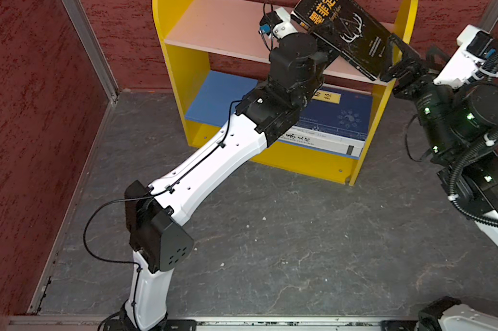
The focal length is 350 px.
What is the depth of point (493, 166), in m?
0.472
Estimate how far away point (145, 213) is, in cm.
52.5
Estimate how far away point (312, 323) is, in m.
0.787
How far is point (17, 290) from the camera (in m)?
0.792
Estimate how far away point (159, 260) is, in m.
0.497
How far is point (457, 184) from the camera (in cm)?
46.5
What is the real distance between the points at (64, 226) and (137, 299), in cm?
50.4
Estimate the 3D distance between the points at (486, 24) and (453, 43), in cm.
10.6
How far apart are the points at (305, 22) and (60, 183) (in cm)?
79.2
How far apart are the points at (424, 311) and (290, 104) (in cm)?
49.4
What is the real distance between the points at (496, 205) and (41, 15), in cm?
104.6
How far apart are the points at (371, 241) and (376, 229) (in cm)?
4.4
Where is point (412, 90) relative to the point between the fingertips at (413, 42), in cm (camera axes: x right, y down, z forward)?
-2.4, 8.7, -5.2
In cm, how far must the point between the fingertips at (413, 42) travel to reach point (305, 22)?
19.7
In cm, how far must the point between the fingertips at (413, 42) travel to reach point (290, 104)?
24.1
